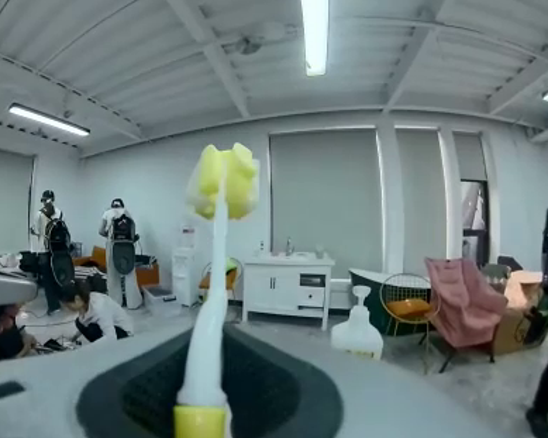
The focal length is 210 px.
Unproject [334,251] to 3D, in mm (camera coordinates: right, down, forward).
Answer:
(835, 437, 2948)

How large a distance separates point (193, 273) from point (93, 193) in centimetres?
284.3

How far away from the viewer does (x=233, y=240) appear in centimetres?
301.2

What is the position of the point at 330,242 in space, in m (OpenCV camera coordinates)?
(0.775, 0.323, 2.958)

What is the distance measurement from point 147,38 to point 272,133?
2034 mm

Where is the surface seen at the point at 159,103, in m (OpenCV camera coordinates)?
(-1.489, -1.628, 2.417)

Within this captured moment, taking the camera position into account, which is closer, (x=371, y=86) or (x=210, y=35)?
(x=210, y=35)

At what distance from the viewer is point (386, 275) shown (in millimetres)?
2501

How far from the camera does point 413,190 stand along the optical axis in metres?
2.83

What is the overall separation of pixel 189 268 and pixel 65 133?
11.173 feet

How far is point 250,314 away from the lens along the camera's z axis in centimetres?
261.8

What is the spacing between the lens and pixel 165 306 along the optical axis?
228.1 centimetres

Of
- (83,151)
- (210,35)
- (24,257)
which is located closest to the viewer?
(210,35)

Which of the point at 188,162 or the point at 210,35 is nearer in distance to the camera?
the point at 210,35

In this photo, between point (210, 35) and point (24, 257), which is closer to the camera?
point (210, 35)

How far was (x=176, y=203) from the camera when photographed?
10.185 ft

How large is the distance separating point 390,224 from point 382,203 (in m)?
0.31

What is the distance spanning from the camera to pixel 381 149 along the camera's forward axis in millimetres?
2885

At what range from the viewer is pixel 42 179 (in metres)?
2.48

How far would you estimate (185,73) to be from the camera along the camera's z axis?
1964 millimetres

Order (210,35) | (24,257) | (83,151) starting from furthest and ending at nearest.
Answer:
(83,151)
(24,257)
(210,35)

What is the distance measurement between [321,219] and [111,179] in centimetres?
378.9

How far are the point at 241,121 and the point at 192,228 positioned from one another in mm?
1797
